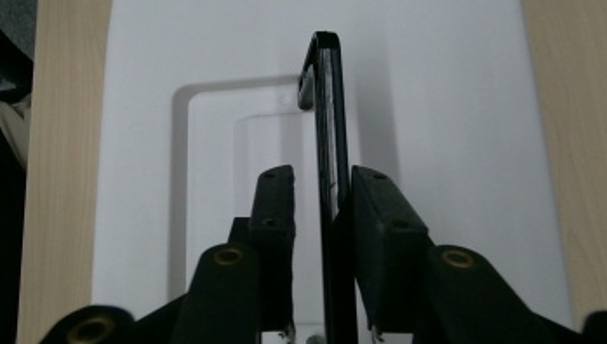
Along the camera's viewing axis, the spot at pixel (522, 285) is 12 centimeters out.
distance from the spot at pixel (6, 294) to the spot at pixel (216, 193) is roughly 35 centimeters
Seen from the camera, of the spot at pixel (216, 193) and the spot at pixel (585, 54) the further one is the spot at pixel (585, 54).
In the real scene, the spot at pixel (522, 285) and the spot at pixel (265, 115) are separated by 11 centimeters, point to point.
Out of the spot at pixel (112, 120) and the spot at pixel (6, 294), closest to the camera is the spot at pixel (112, 120).
